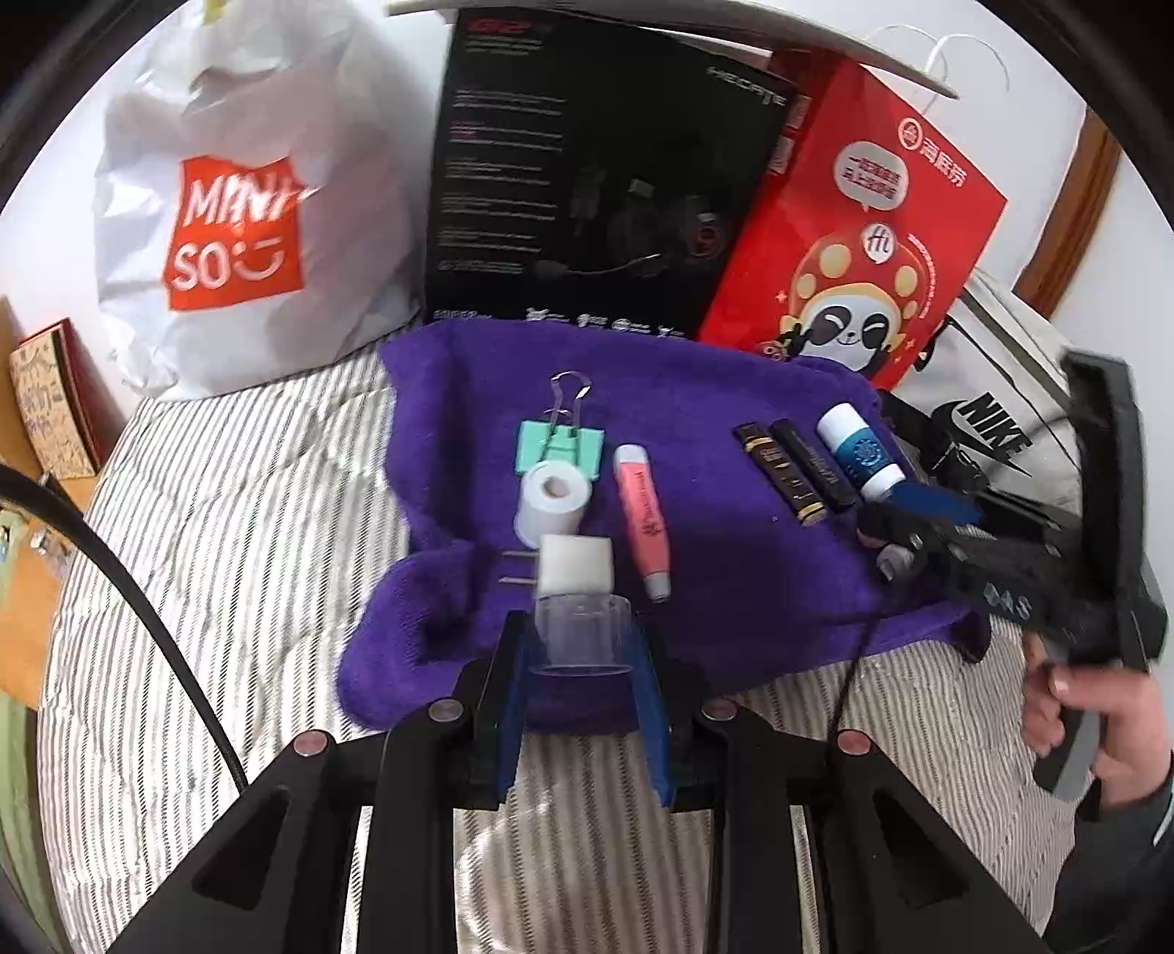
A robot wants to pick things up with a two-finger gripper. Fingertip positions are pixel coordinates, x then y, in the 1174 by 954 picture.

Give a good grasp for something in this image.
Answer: [[602, 521], [673, 522]]

